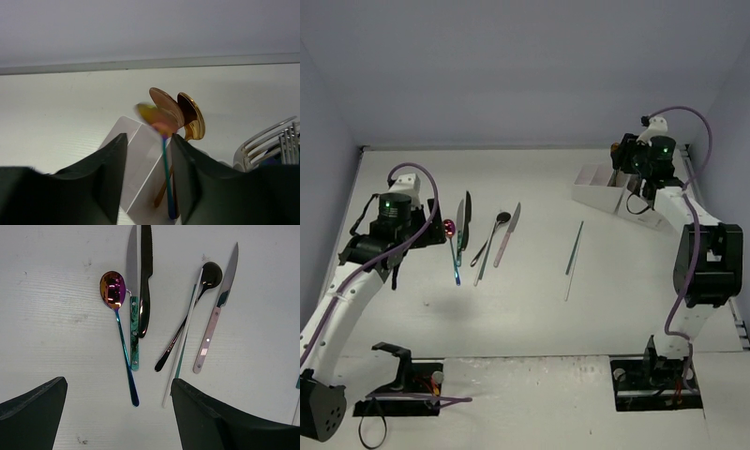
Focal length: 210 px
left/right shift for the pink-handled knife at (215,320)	5.9 inches to the right
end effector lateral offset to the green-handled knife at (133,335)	0.6 inches to the right
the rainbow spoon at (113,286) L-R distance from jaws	0.6 inches to the left
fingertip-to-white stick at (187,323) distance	8.8 inches
